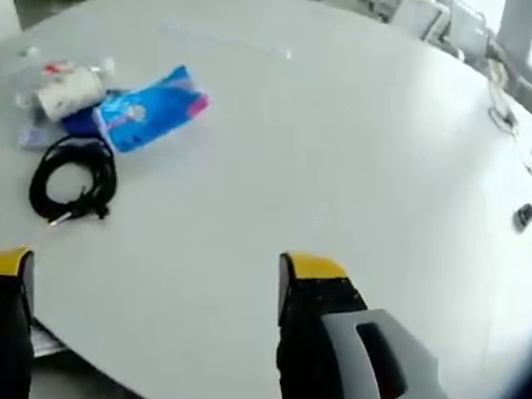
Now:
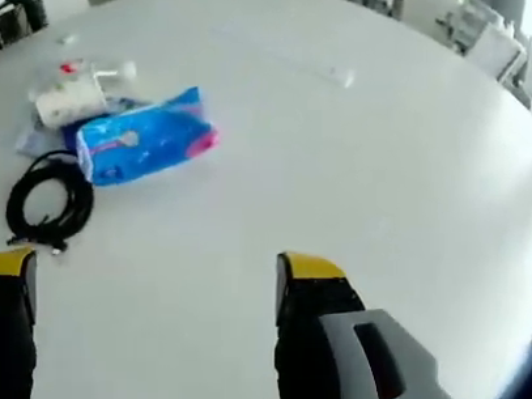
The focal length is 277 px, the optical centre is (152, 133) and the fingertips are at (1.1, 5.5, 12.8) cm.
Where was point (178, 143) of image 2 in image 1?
[179, 108]
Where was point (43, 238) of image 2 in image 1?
[86, 208]
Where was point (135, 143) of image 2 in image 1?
[142, 116]
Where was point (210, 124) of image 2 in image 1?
[201, 92]
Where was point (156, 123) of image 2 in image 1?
[157, 97]
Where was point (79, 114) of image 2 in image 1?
[80, 104]
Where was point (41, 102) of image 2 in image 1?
[43, 96]
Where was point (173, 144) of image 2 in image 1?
[175, 110]
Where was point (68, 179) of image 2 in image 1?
[85, 160]
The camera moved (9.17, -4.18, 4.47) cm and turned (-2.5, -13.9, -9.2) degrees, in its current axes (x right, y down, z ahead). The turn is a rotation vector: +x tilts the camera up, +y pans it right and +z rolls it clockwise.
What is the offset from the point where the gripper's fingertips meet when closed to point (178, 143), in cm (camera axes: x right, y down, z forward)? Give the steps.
Match in image 1: (179, 108)
Lens distortion: small
Corrected for the turn = (179, 108) rotated by (2.5, 13.9, 9.2) degrees = (255, 105)
Parallax in x = 255 - 178 = 77 px
Pixels from centre = 255 - 152 = 103 px
Depth = (focal length * move right - pixels from centre * move ahead) / parallax = (277 * 9.17 - 103 * 4.47) / 77 = (2540.09 - 460.41) / 77 = 2079.68 / 77 = 27.0 cm
Right of the camera = (x - centre x) * depth / focal length = (178 - 152) * 27.0 / 277 = 2.5 cm
Down from the camera = (y - centre y) * depth / focal length = (143 - 133) * 27.0 / 277 = 1.0 cm
From the fingertips = (right, down, depth) - fingertips = (2.5, 1.0, 27.0) - (1.1, 5.5, 12.8) = (1.4, -4.5, 14.2) cm
Between the fingers? no
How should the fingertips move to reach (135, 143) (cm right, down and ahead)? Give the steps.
Match in image 1: (142, 116)
Lens distortion: small
Corrected for the turn = (142, 116) rotated by (2.5, 13.9, 9.2) degrees = (214, 107)
Parallax in x = 214 - 135 = 79 px
Pixels from centre = 214 - 152 = 62 px
Depth = (focal length * move right - pixels from centre * move ahead) / parallax = (277 * 9.17 - 62 * 4.47) / 79 = (2540.09 - 277.14) / 79 = 2262.95 / 79 = 28.6 cm
Right of the camera = (x - centre x) * depth / focal length = (135 - 152) * 28.6 / 277 = -1.8 cm
Down from the camera = (y - centre y) * depth / focal length = (143 - 133) * 28.6 / 277 = 1.0 cm
From the fingertips = (right, down, depth) - fingertips = (-1.8, 1.0, 28.6) - (1.1, 5.5, 12.8) = (-2.9, -4.5, 15.8) cm
Between the fingers? no
